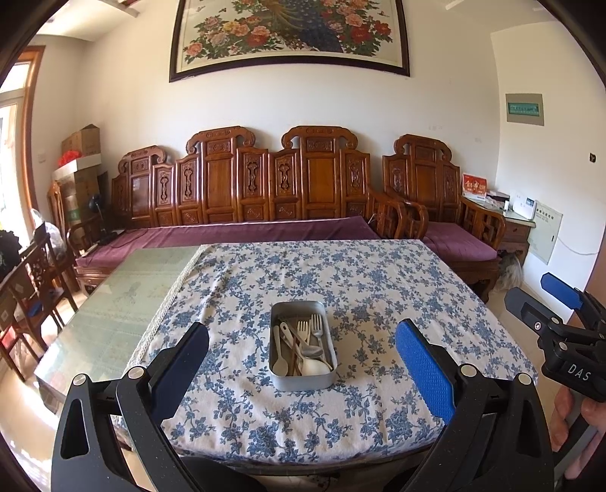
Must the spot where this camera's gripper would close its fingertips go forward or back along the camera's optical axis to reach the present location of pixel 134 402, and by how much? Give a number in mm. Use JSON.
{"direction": "back", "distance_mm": 81}

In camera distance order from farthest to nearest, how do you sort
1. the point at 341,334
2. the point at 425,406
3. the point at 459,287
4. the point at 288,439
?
the point at 459,287 → the point at 341,334 → the point at 425,406 → the point at 288,439

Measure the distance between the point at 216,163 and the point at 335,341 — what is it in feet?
4.782

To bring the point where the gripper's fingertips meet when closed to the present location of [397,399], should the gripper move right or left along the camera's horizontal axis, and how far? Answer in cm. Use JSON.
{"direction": "right", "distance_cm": 17.8}

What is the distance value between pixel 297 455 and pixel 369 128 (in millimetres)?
1771

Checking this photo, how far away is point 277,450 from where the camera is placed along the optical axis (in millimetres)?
275

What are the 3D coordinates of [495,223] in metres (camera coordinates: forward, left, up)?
(1.171, -1.308, 0.232)

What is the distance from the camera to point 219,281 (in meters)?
0.700

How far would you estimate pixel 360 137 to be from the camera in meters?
1.470

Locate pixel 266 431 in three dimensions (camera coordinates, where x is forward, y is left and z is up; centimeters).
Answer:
(30.5, 6.0, -29.0)

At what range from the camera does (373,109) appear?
137.5 centimetres

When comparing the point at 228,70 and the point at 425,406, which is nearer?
the point at 425,406

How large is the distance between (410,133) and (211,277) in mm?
1662

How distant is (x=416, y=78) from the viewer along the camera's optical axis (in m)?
1.229

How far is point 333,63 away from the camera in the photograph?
120.1 centimetres

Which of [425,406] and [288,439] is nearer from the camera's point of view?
[288,439]

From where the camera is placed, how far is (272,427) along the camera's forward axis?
1.027 feet

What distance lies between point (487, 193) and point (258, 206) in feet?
6.305

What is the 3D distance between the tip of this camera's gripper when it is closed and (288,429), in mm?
309

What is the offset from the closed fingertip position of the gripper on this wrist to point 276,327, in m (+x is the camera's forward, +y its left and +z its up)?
(0.386, 0.059, -0.126)

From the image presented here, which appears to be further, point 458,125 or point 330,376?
point 458,125

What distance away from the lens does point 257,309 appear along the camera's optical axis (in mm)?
596

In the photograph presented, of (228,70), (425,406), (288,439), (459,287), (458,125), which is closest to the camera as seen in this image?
(288,439)

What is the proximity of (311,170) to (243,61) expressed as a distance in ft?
3.239

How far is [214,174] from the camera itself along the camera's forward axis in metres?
1.485

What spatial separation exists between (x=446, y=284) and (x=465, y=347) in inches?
11.33

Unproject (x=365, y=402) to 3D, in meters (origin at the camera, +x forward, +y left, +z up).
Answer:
(0.353, -0.114, -0.264)
